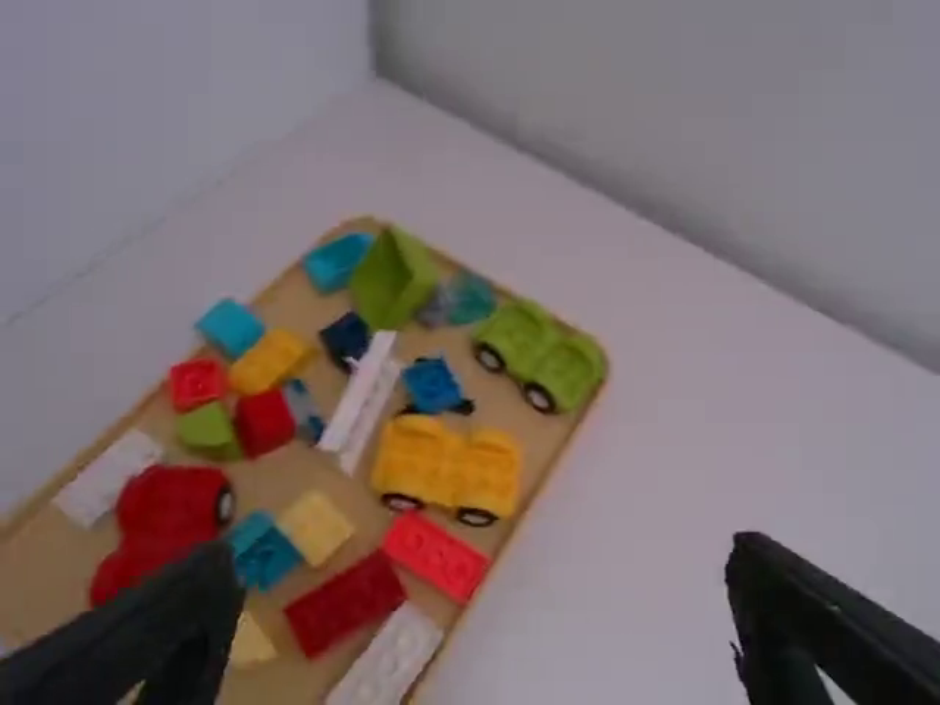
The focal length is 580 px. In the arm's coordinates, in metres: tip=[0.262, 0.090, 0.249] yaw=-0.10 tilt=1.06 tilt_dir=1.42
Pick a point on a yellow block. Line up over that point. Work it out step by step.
Yellow block: at (270, 360)
Spot straight below the gripper: (434, 696)
Offset right in the image ≈ -0.128 m
Offset up in the image ≈ 0.207 m
Image right, in the arm's axes = (cos(yaw), sin(yaw)) = (cos(-0.10), sin(-0.10)) = (0.995, -0.100)
Image up, in the arm's axes = (-sin(yaw), cos(yaw)) = (0.100, 0.995)
Move = offset right × image right + offset up × image up = -0.128 × (0.995, -0.100) + 0.207 × (0.100, 0.995) = (-0.107, 0.219) m
New position = tip + move = (0.262, 0.090) + (-0.107, 0.219) = (0.155, 0.309) m
Distance to move = √((-0.107)² + 0.219²) = 0.244 m
Lined up before moving (within 0.02 m)? 0.244 ≥ 0.02, so no
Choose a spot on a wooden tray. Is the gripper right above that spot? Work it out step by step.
Wooden tray: at (301, 475)
Spot straight below the gripper: (434, 696)
Offset right in the image ≈ -0.097 m
Offset up in the image ≈ 0.131 m
Image right, in the arm's axes = (cos(yaw), sin(yaw)) = (cos(-0.10), sin(-0.10)) = (0.995, -0.100)
Image up, in the arm's axes = (-sin(yaw), cos(yaw)) = (0.100, 0.995)
Move = offset right × image right + offset up × image up = -0.097 × (0.995, -0.100) + 0.131 × (0.100, 0.995) = (-0.083, 0.140) m
New position = tip + move = (0.262, 0.090) + (-0.083, 0.140) = (0.179, 0.230) m
Distance to move = √((-0.083)² + 0.140²) = 0.163 m
Lined up (within 0.02 m)? 0.163 ≥ 0.02, so no
